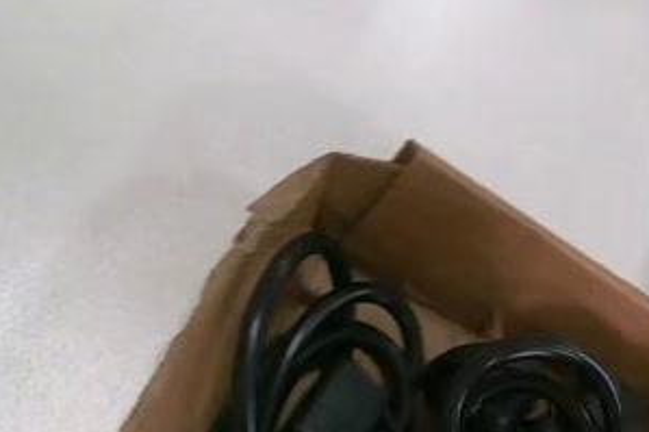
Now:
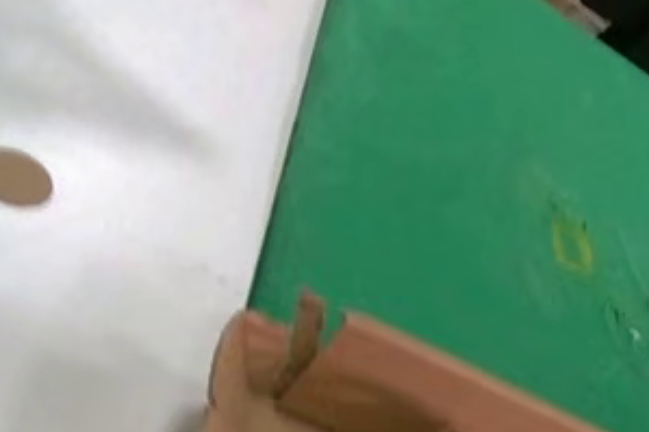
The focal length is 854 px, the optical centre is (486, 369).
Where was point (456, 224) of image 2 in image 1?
out of view
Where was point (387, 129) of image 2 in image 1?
out of view
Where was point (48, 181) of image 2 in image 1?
out of view
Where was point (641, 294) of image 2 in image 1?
out of view
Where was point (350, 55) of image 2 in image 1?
out of view
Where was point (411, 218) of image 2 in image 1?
out of view
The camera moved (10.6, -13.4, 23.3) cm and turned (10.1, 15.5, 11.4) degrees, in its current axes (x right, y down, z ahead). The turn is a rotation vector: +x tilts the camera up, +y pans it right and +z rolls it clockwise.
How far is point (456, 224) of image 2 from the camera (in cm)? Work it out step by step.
Same point in image 1: out of view, so can't triangulate
Depth by eye: about 44.4 cm
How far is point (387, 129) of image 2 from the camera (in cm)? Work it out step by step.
Same point in image 1: out of view, so can't triangulate
Depth by eye: about 45.1 cm
